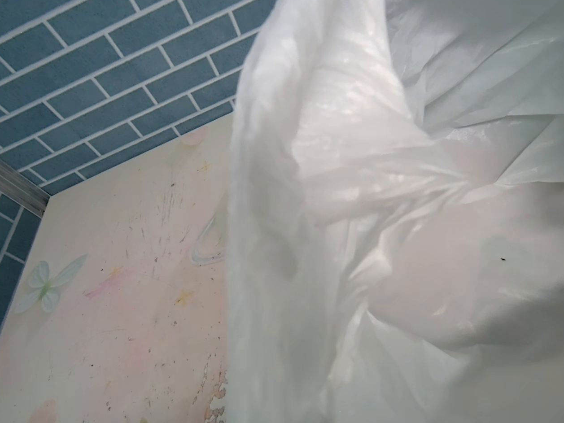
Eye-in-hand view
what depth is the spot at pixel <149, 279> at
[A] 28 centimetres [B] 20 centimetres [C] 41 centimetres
[C] 41 centimetres

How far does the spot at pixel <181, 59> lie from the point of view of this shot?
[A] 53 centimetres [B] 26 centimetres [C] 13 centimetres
[A] 53 centimetres

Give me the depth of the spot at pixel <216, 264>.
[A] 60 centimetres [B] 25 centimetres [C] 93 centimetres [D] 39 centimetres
[D] 39 centimetres

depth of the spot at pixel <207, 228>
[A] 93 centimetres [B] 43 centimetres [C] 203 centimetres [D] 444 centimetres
[B] 43 centimetres

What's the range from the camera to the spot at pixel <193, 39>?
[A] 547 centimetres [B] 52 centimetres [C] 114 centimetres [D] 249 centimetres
[B] 52 centimetres

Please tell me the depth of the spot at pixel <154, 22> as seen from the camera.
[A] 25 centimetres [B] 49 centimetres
[B] 49 centimetres

